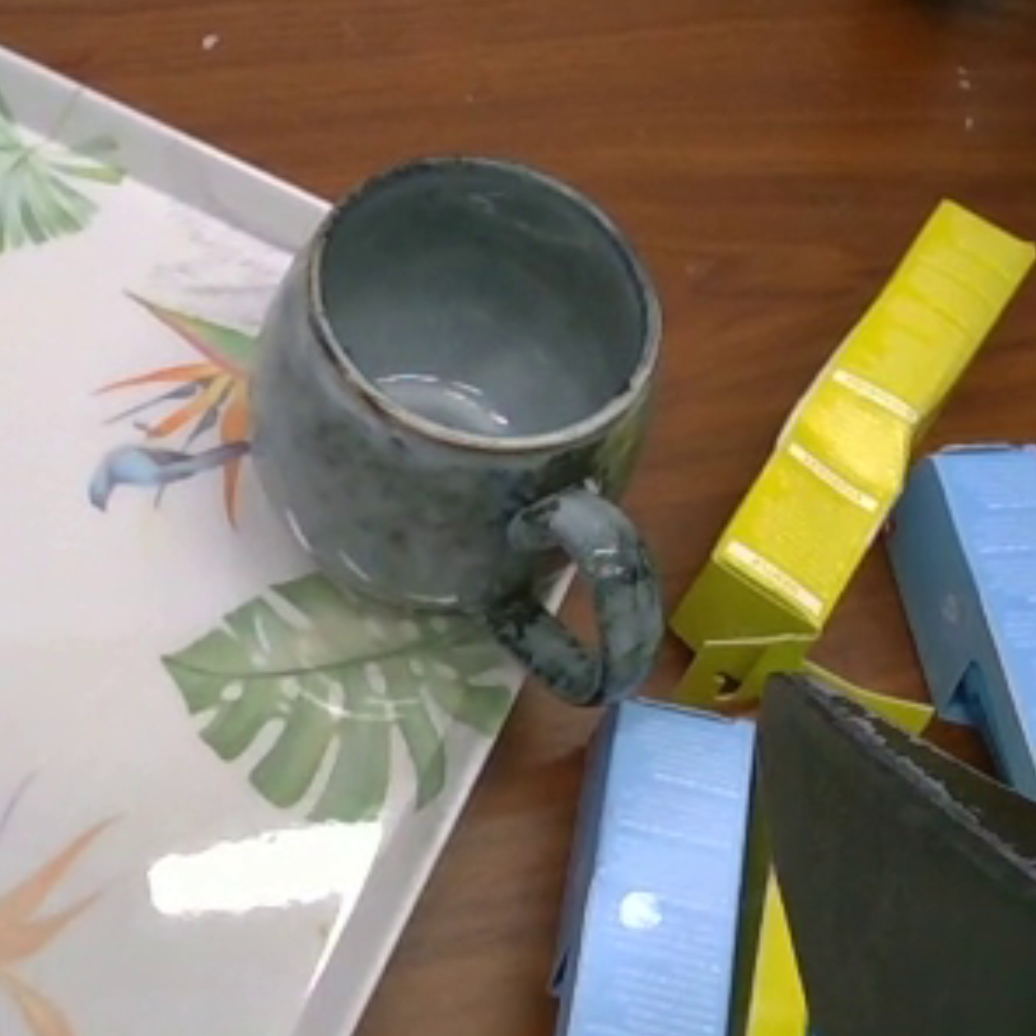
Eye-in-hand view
If the robot was trying to centre the yellow box at [799, 537], did its aim overshoot to the right? no
To get rid of the yellow box at [799, 537] with a single half-width crop, which side should I cut away, left or right? right
